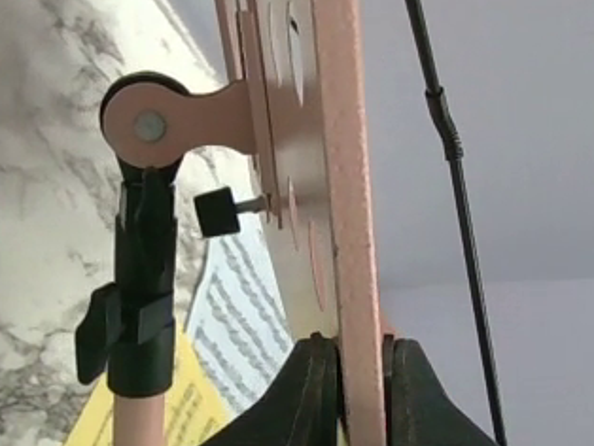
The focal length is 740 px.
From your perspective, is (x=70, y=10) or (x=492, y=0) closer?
(x=70, y=10)

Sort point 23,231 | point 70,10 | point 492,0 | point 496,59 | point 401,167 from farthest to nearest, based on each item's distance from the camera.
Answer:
1. point 401,167
2. point 496,59
3. point 492,0
4. point 70,10
5. point 23,231

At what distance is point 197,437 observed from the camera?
1.864 feet

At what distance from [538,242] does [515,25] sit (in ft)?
1.418

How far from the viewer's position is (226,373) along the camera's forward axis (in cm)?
63.1

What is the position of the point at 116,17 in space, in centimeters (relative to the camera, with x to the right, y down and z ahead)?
(-12.0, -13.8, 52.9)

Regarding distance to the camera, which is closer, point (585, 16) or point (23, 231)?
point (23, 231)

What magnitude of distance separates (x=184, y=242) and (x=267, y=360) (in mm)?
184

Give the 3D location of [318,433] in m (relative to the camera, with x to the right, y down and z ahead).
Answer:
(0.003, 0.027, 0.095)

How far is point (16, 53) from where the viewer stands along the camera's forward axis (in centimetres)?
42.9

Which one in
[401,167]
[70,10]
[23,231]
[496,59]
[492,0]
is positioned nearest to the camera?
[23,231]

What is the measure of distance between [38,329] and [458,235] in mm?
648

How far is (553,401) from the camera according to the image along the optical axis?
0.997 m

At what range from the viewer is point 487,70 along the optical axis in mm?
653

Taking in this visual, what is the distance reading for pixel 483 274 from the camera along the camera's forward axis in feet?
3.529

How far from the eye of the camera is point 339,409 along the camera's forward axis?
11.0 cm

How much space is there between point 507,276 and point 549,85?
0.468m

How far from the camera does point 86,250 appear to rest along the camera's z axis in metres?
0.469

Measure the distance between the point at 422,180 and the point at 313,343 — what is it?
72.2cm

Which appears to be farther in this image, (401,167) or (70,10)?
(401,167)

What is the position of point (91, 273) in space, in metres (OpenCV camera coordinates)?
(-0.124, 0.031, 0.473)

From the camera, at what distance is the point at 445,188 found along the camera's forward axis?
853 millimetres

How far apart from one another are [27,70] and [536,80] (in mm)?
431
